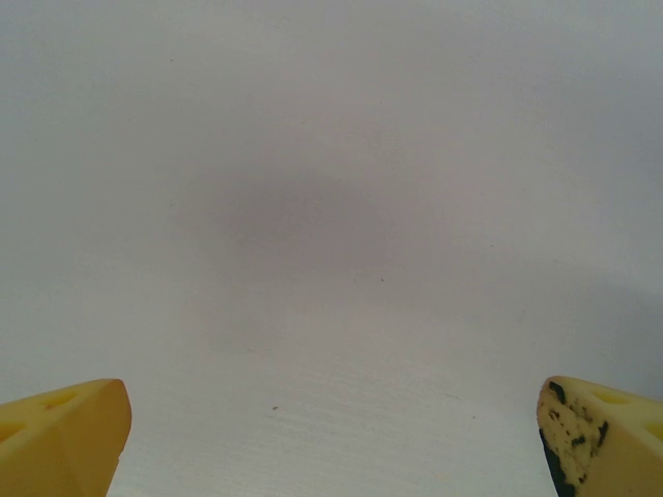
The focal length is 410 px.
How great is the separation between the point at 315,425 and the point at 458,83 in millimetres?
200

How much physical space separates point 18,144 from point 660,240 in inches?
13.68

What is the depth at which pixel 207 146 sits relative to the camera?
0.666ft

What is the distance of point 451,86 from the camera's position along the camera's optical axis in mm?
232

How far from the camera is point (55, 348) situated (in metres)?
0.176

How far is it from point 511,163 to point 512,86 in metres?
0.049

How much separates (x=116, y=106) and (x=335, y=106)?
0.110 m

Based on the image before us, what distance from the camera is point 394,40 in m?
0.232

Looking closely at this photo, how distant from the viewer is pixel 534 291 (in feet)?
0.713

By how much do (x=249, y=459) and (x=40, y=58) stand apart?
21.5cm

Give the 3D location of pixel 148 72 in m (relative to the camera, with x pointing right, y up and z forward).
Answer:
(-0.091, 0.089, 0.205)

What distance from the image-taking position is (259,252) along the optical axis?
0.198 meters

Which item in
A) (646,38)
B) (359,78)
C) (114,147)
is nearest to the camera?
(114,147)

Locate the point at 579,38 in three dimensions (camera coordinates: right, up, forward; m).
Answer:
(0.159, 0.133, 0.255)

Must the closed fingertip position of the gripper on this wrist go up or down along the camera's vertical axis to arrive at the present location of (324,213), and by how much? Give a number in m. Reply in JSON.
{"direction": "up", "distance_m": 0.052}

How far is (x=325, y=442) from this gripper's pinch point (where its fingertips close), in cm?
10.9

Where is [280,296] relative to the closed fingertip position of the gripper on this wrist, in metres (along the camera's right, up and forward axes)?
(-0.025, 0.011, 0.102)

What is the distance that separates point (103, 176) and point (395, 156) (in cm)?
14.6

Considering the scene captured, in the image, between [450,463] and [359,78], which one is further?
[359,78]

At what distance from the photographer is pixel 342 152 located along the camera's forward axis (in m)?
0.214

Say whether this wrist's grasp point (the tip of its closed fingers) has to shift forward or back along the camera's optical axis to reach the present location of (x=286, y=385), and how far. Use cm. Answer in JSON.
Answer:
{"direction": "forward", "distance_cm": 9.5}

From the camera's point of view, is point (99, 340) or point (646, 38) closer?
point (99, 340)

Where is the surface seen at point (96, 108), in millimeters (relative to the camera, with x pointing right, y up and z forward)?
(-113, 69, 197)

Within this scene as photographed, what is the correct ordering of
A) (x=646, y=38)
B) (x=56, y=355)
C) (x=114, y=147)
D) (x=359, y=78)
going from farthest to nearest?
(x=646, y=38) → (x=359, y=78) → (x=114, y=147) → (x=56, y=355)

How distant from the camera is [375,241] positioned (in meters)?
0.208

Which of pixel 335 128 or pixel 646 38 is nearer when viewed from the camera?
pixel 335 128

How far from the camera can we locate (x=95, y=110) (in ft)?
0.647
